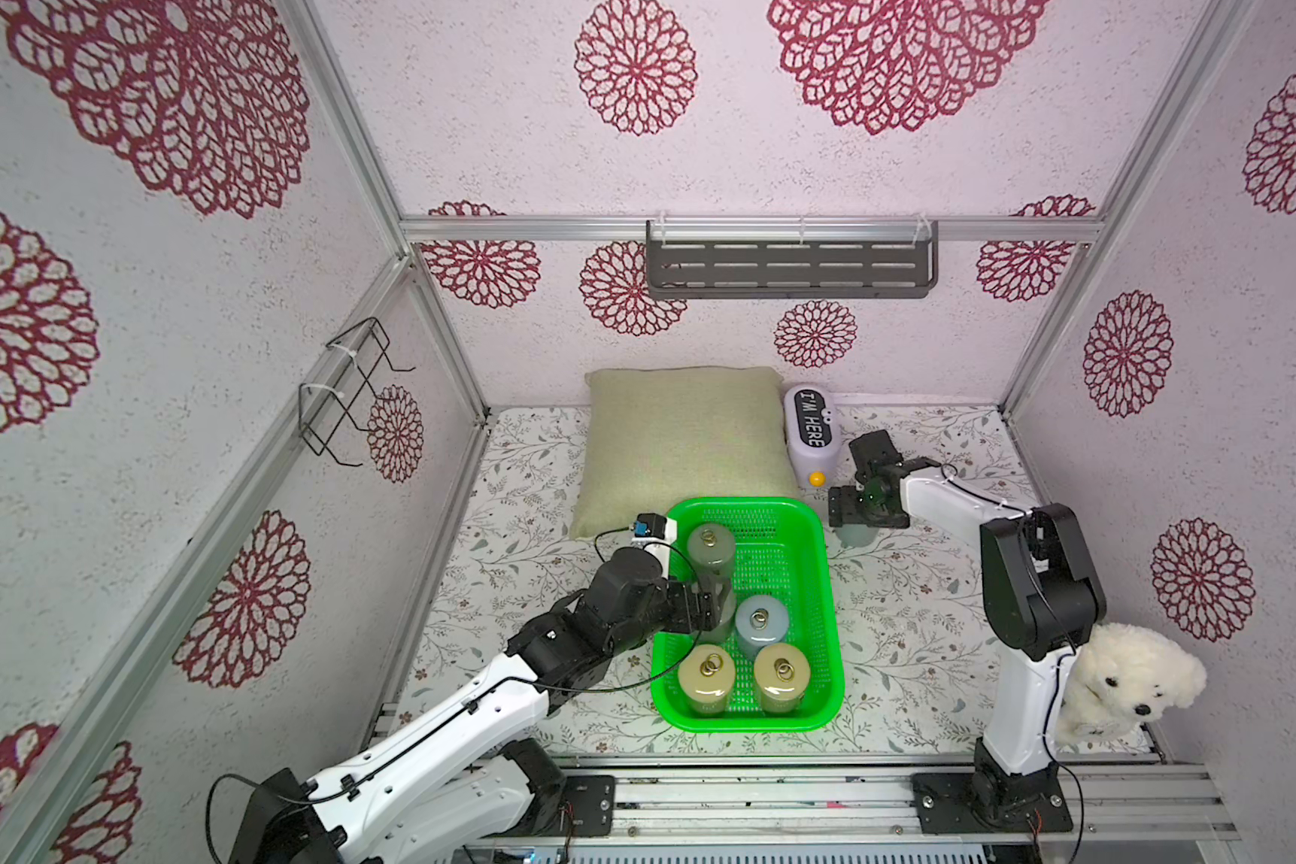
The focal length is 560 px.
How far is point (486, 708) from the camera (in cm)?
49.1
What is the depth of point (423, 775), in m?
0.45
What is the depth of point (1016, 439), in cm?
126.4
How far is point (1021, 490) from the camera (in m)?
1.10
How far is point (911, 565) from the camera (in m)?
0.99
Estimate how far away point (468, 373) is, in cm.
119.3
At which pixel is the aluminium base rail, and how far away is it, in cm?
(658, 800), 77.3 cm
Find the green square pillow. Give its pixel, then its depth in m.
(710, 433), 1.019 m
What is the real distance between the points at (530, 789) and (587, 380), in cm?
79.9
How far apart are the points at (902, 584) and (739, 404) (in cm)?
43.8
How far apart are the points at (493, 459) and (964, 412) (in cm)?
102.1
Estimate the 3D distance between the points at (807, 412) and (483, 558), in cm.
65.9
